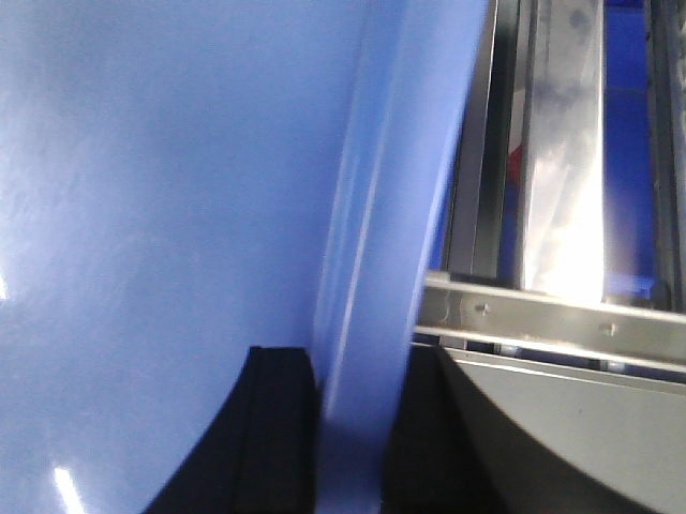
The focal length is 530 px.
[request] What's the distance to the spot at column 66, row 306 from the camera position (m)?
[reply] Maybe 0.161 m.
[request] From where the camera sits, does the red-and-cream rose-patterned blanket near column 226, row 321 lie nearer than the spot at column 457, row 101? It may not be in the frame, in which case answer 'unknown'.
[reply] unknown
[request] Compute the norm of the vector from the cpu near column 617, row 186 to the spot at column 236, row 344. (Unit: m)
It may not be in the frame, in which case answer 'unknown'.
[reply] unknown
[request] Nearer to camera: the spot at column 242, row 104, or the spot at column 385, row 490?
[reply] The spot at column 385, row 490 is closer.
